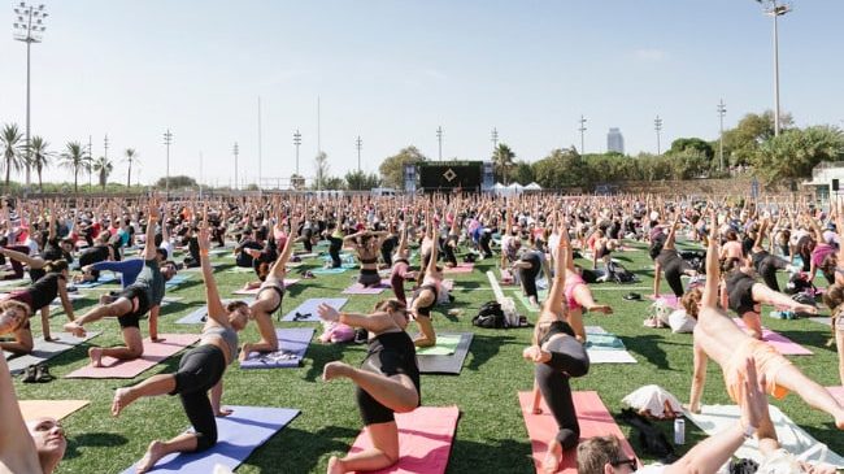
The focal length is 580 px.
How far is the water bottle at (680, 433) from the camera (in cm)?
550.0
